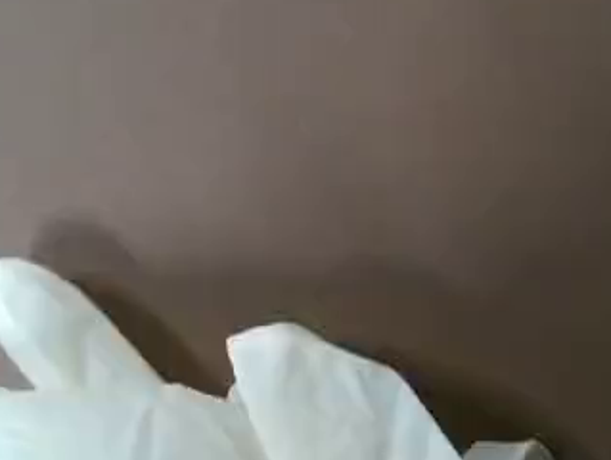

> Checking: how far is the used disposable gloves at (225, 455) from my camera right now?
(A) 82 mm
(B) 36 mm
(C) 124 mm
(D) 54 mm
C
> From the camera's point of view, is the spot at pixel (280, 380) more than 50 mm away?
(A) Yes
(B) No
A
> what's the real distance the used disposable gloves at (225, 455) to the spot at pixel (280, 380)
16 mm.
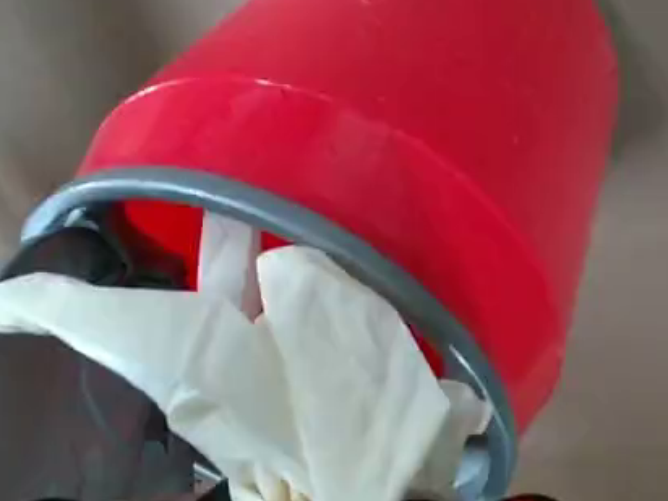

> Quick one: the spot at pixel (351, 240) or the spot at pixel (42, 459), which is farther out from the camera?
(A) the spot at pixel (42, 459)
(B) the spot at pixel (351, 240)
A
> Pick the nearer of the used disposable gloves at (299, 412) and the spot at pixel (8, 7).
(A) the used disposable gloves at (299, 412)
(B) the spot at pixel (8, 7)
A
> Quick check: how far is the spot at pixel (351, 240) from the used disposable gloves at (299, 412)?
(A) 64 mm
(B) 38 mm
B
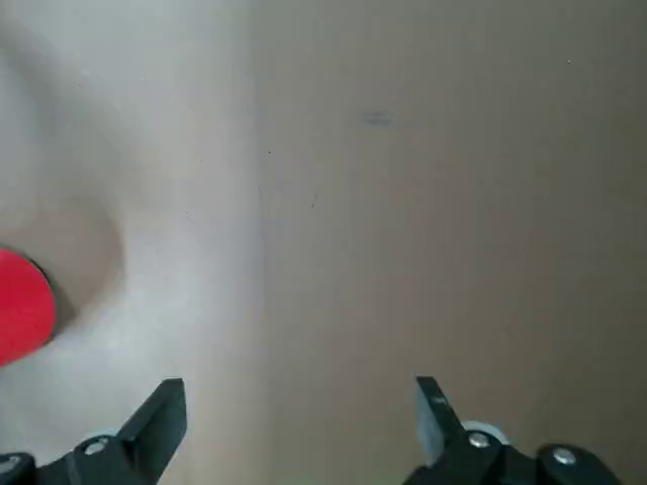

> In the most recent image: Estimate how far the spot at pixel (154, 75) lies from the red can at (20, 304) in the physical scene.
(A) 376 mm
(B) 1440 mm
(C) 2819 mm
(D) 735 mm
A
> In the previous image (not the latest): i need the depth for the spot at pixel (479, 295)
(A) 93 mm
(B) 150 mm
B
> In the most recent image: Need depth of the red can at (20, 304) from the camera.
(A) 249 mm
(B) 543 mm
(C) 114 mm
B
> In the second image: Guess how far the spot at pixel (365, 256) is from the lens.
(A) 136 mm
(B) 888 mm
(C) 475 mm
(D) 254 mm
A
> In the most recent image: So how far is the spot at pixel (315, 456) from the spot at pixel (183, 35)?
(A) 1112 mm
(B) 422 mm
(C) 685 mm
C
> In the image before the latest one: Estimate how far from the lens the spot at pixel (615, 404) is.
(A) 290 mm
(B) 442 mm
B
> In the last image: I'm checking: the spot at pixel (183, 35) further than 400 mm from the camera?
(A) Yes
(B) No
A
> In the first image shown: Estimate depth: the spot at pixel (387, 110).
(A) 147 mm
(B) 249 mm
A
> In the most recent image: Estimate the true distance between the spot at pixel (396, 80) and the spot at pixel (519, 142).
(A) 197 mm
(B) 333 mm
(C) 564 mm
A
